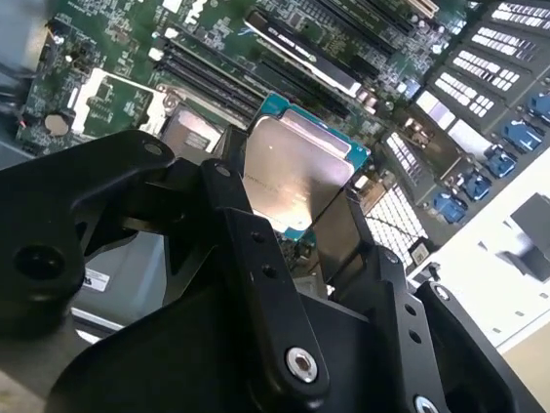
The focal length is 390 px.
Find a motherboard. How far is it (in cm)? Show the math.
Location: (154, 37)
Opposite edges: (42, 55), (443, 55)
Size in the image = 443 − 42 = 401 px
Real size ≈ 33.4 cm
Distance = focal length × real size / size in the image = 390 × 33.4 / 401 = 32.5 cm
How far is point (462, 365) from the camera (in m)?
0.10
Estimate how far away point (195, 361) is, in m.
0.06
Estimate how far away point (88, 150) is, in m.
0.09
